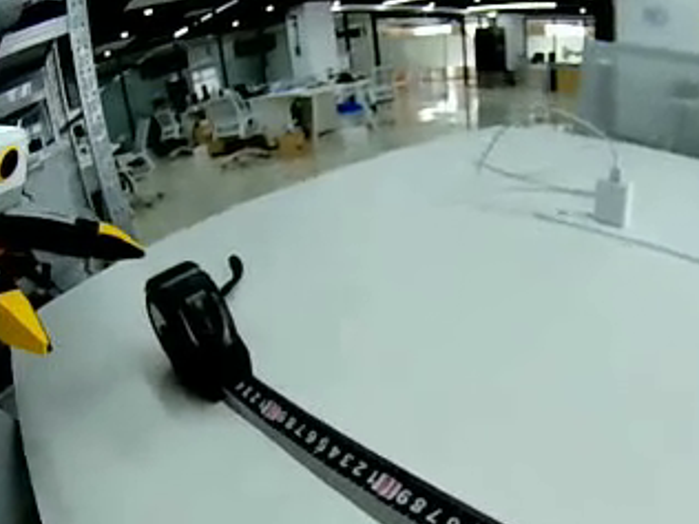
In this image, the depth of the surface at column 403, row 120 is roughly 4.719 meters.
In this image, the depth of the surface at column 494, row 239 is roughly 0.486 meters.
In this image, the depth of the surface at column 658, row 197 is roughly 0.575 meters.
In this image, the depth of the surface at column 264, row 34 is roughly 5.449 meters.
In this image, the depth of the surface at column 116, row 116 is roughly 4.777 meters.
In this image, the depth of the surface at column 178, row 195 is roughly 3.796 meters.
